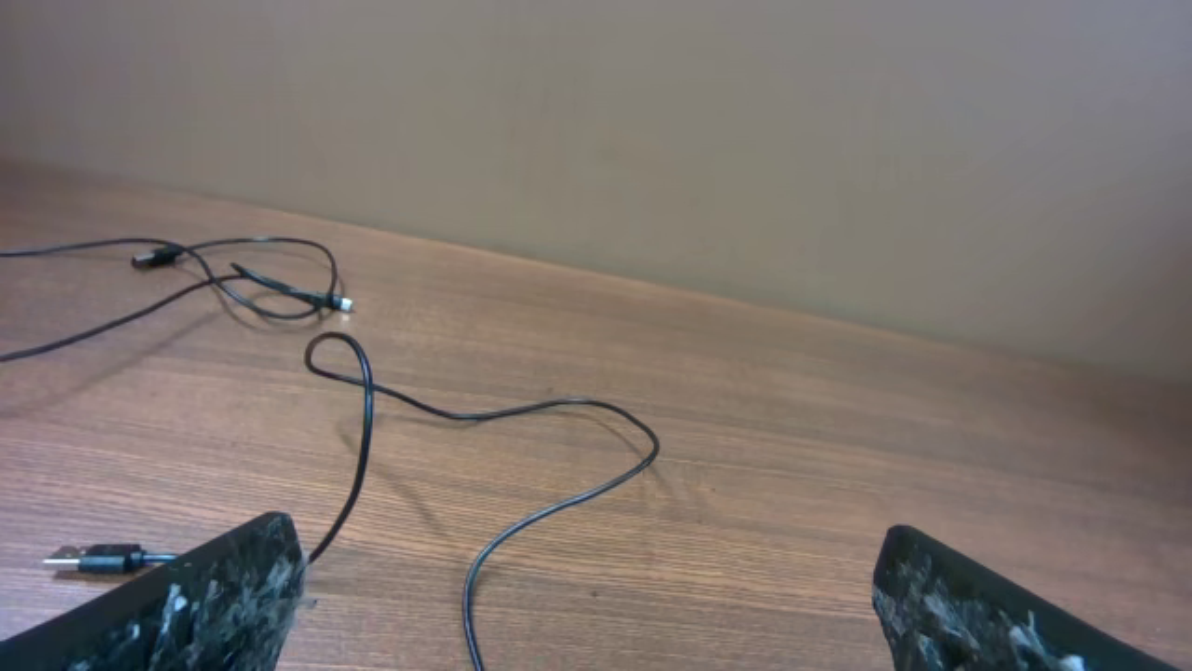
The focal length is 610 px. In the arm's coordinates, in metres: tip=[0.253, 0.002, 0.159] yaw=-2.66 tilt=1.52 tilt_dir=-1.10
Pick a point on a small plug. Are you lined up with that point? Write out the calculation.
Small plug: pixel (114, 558)
Going straight down, the gripper lands: below the image
Error right in the image: about -0.170 m
Error up in the image: about 0.104 m
Image right, in the arm's axes = (cos(yaw), sin(yaw)) = (cos(-2.66), sin(-2.66)) = (-0.886, -0.463)
Image up, in the arm's axes = (-sin(yaw), cos(yaw)) = (0.463, -0.886)
Move = error right * image right + error up * image up = -0.170 * (-0.886, -0.463) + 0.104 * (0.463, -0.886) = (0.199, -0.013) m
Goal = tip + move = (0.253, 0.002) + (0.199, -0.013) = (0.452, -0.011) m
Length of the move = sqrt(0.199^2 + (-0.013)^2) = 0.199 m
Lined up (within 0.02 m)? 0.199 >= 0.02, so no
